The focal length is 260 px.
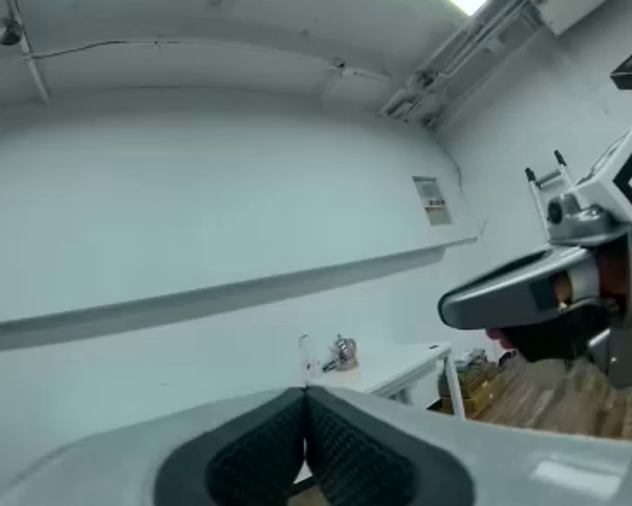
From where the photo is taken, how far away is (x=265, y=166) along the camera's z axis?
1746mm

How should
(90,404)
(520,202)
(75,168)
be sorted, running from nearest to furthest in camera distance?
(90,404)
(75,168)
(520,202)

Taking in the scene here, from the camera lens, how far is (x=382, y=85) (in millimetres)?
2252

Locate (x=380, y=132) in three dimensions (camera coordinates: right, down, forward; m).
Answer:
(0.665, -1.241, 2.518)

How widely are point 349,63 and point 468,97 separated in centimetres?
173.8

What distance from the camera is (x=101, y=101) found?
4.338 feet

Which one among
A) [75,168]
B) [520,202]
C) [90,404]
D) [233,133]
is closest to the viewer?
[90,404]

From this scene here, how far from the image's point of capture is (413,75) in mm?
2143

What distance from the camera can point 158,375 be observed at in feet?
3.879

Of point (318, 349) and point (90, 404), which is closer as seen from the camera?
point (90, 404)

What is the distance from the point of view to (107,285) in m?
1.099

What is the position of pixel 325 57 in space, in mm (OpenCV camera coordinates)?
(86, -1561, 1821)

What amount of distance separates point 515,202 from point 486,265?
2.686 ft

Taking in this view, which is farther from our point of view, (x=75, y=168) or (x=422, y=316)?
(x=422, y=316)

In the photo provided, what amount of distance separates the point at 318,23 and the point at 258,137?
3.348ft

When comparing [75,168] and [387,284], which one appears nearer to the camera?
[75,168]

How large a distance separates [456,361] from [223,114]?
2772mm

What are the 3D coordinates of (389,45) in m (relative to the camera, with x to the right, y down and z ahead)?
(0.661, -1.845, 1.949)

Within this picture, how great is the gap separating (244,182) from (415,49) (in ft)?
6.715

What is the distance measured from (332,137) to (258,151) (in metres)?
0.729

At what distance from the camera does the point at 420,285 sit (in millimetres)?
2274

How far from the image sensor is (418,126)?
9.725ft

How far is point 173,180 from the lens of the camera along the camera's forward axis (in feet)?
4.666
